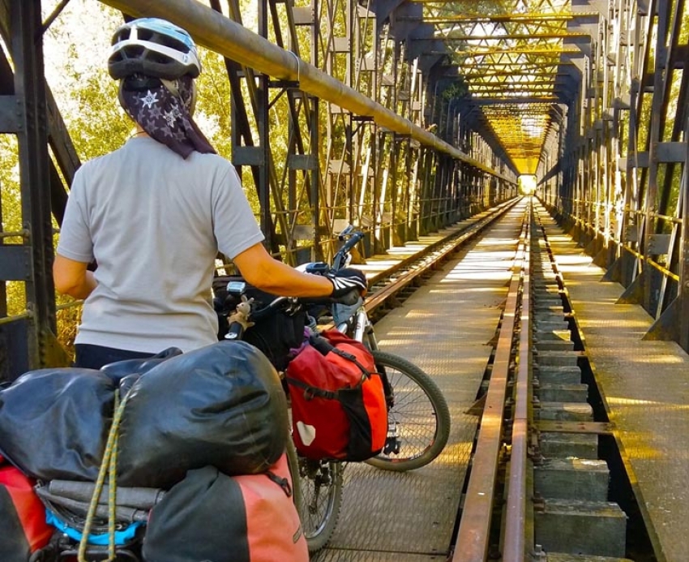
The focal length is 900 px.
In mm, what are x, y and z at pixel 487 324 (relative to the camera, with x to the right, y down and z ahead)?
(1622, 496, 10180)

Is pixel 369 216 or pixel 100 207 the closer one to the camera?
pixel 100 207

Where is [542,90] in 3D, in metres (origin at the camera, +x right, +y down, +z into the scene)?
(9.60, -9.23, 43.50)

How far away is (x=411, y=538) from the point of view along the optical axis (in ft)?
12.8

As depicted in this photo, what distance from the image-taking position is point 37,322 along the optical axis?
4941mm

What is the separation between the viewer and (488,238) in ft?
99.7

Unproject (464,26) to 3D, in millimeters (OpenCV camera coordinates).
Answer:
(3938, -8383, 29578)

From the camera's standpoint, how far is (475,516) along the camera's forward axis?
3.59m

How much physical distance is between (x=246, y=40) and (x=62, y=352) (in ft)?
12.4

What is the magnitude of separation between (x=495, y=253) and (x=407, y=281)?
9242mm

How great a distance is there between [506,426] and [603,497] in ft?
2.90

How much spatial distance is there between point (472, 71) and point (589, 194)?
47.4ft

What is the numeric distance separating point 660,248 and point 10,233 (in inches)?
293

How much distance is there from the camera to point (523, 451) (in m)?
4.70

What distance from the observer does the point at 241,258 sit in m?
2.36

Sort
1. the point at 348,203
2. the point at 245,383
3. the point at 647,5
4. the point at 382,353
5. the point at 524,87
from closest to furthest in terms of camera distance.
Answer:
the point at 245,383 < the point at 382,353 < the point at 647,5 < the point at 348,203 < the point at 524,87

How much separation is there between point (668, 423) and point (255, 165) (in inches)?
232

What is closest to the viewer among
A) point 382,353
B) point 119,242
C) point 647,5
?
point 119,242

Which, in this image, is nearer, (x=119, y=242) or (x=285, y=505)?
(x=285, y=505)

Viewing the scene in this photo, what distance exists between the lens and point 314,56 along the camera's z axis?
13.1 metres

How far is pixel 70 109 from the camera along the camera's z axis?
2642cm

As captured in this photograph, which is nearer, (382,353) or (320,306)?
(320,306)

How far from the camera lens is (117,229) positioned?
2346 mm
